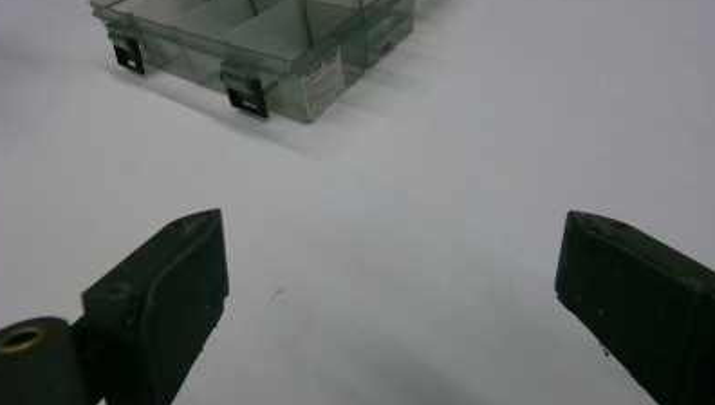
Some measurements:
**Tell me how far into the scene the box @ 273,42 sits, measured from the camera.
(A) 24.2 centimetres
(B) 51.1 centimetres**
A

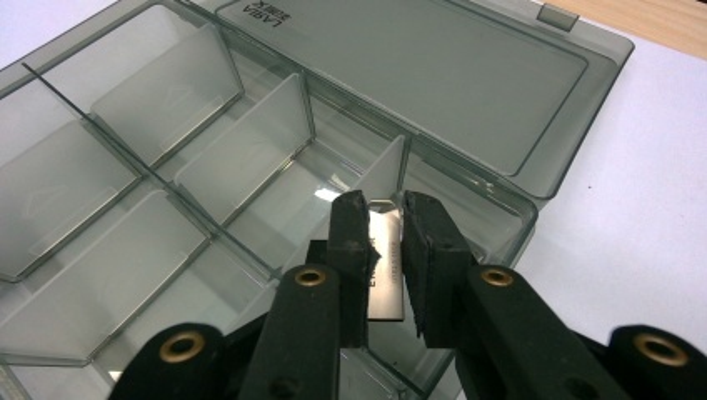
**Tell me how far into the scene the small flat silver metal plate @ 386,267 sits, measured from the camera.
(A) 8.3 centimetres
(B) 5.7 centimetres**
A

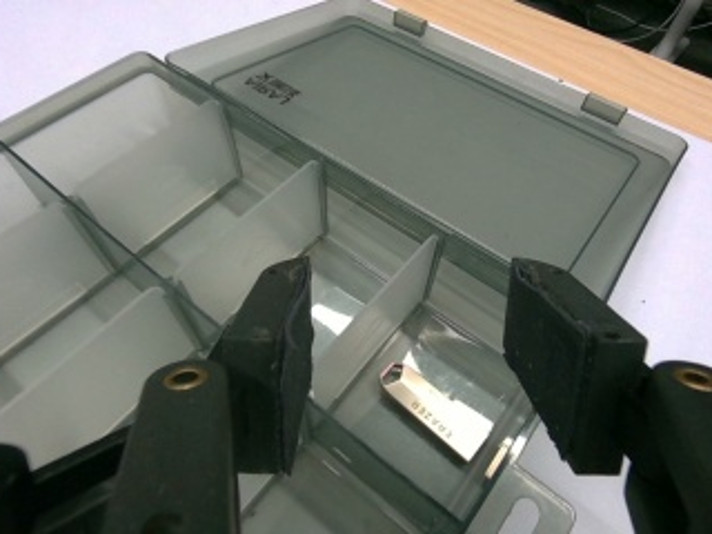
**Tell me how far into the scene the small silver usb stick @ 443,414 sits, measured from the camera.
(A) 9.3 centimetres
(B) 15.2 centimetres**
B

